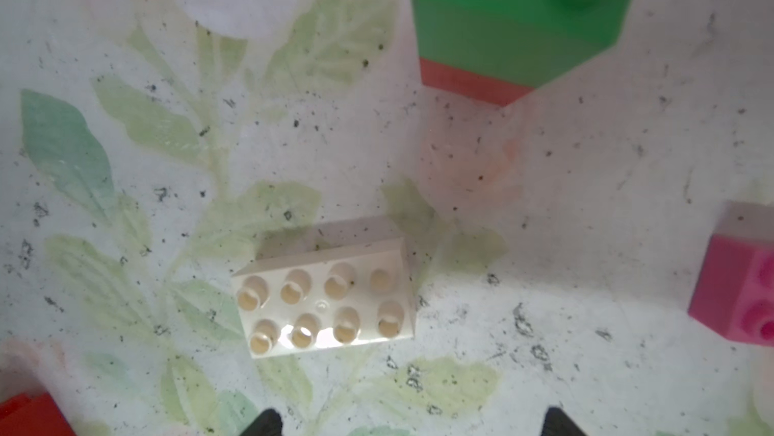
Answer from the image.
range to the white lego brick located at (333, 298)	12.1 cm
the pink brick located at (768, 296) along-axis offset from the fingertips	3.2 cm
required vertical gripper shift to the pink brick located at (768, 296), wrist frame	1.8 cm up
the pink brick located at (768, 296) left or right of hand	right
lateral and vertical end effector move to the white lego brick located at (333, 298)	2.8 cm to the left, then 1.3 cm up
